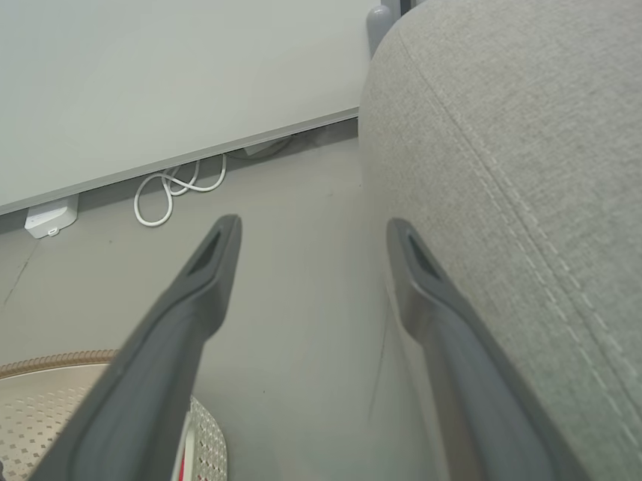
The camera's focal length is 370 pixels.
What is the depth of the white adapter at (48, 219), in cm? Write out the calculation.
Physical span ≈ 10.6 cm
Edges: (24, 226), (77, 211)
Span in the image = √((77 − 24)² + (226 − 211)²) = 55 px
Distance from the camera = focal length × physical span ÷ span in the image = 370 × 10.6 ÷ 55 = 71.3 cm
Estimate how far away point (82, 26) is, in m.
0.518
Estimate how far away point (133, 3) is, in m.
0.507
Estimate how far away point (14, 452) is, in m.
0.397
